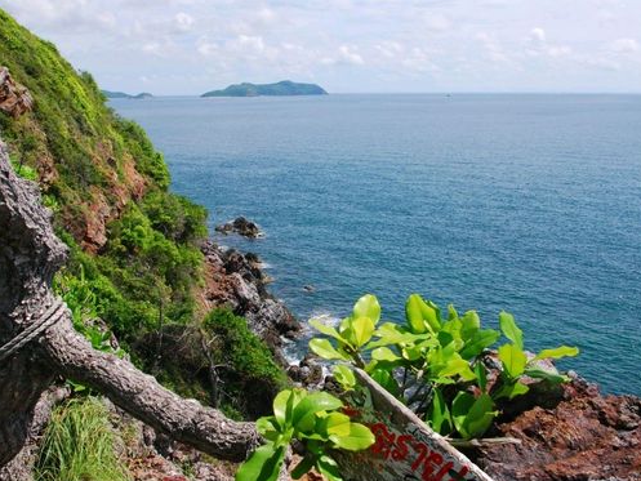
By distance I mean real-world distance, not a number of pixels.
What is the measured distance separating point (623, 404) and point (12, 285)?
3129 mm

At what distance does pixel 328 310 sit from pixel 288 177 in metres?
40.0

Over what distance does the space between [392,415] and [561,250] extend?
1834 inches

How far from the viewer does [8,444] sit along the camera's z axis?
13.1 feet

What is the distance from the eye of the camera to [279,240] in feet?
166

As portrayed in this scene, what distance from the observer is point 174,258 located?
28248 mm

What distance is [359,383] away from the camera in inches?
103

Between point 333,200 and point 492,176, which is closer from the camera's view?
point 333,200

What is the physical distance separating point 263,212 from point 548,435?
5576cm

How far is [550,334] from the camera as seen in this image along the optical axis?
33015 millimetres

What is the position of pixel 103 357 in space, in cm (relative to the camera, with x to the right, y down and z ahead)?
(-121, 66, 377)

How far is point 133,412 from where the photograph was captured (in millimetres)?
3687

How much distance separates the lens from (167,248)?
27952 mm

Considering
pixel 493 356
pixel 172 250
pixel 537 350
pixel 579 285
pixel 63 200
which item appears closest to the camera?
pixel 493 356

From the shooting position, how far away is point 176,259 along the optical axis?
2831 cm

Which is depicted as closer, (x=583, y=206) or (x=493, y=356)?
(x=493, y=356)

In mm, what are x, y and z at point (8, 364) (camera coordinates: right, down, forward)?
(-1707, 677, 3706)

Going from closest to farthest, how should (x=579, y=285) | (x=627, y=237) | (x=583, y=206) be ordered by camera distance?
(x=579, y=285) → (x=627, y=237) → (x=583, y=206)

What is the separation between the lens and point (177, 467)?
6735 mm

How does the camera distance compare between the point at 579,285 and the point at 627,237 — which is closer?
the point at 579,285

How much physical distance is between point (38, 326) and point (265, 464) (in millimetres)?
1847

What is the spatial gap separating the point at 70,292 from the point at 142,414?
546 cm

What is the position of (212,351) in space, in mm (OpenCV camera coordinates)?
(-3604, 3695, 22259)
